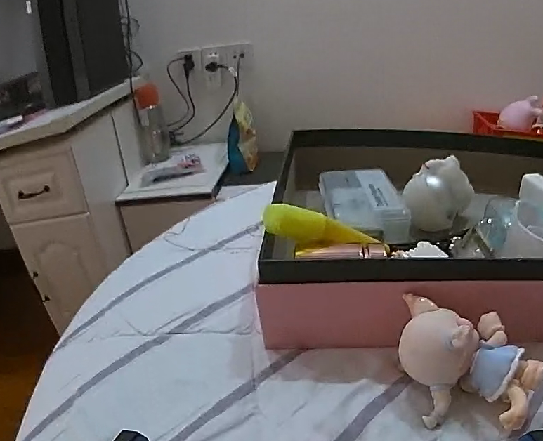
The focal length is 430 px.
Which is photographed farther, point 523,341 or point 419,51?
point 419,51

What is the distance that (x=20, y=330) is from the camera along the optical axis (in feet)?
4.658

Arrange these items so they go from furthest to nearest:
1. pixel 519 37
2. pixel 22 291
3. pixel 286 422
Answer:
pixel 22 291 → pixel 519 37 → pixel 286 422

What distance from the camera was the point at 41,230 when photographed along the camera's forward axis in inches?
43.10

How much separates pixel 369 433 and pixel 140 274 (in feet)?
0.698

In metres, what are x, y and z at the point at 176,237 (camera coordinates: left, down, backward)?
(0.082, 0.013, -0.369)

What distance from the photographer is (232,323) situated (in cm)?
26.3

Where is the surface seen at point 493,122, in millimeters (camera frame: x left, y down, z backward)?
(-729, -364, -1310)

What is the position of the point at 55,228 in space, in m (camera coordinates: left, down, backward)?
(0.594, -0.003, -1.088)

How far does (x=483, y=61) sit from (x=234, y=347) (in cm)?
138.1

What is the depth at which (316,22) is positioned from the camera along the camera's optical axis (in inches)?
50.45

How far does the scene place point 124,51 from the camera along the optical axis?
1.298 metres

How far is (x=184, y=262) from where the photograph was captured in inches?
13.08

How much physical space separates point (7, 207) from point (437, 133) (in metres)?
1.120

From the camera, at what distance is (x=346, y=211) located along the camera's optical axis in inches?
12.21

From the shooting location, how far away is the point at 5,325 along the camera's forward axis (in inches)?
57.32

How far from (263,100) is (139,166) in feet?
1.498

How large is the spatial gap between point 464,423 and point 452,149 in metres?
0.293

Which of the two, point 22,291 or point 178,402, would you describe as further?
point 22,291

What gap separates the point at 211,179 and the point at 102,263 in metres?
0.382

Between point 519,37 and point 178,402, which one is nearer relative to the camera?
point 178,402

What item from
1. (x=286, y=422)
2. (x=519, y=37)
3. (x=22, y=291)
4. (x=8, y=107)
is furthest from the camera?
(x=22, y=291)

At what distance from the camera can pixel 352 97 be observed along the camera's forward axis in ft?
4.531
